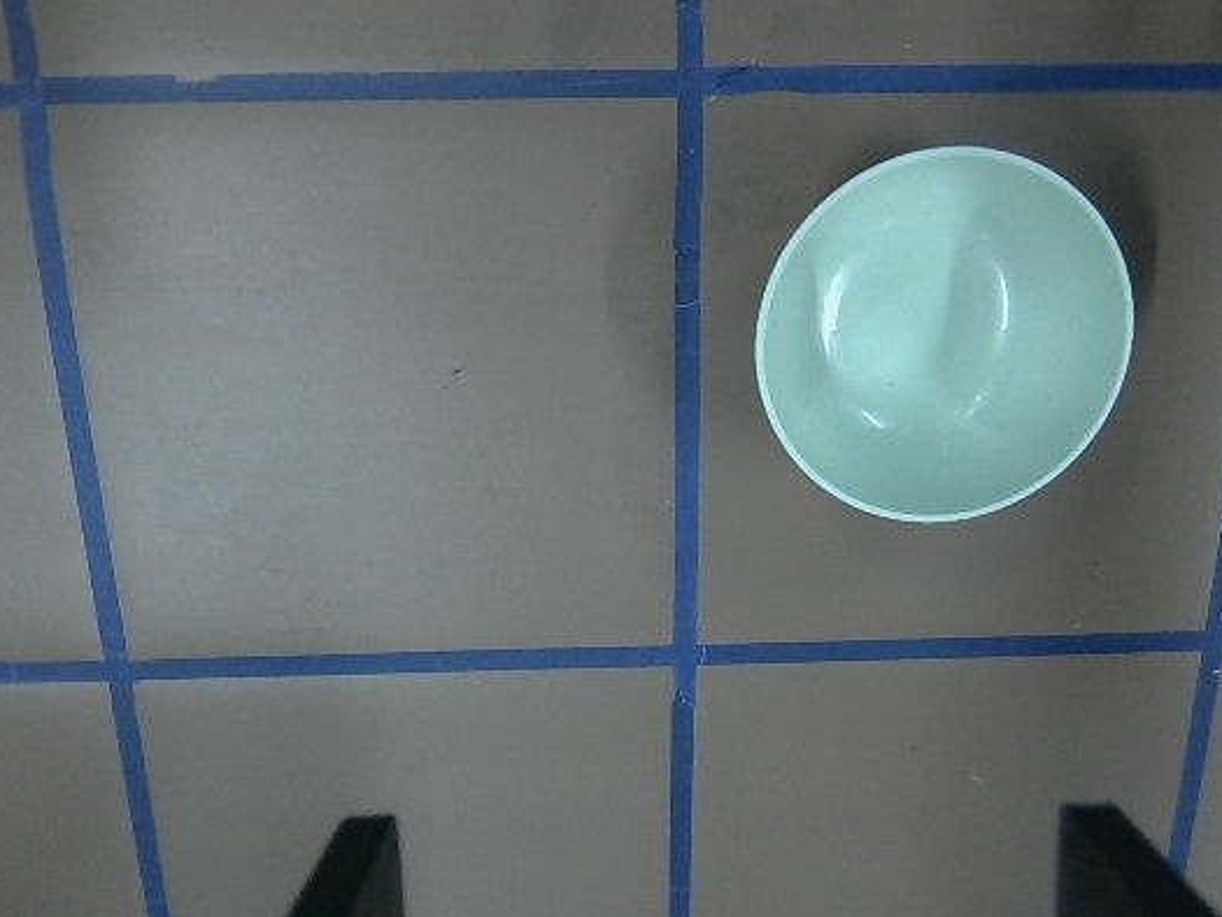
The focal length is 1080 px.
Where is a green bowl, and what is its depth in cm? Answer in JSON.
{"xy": [946, 327], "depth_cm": 43.4}
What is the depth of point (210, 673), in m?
0.473
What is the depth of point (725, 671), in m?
0.482
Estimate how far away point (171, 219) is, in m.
0.415
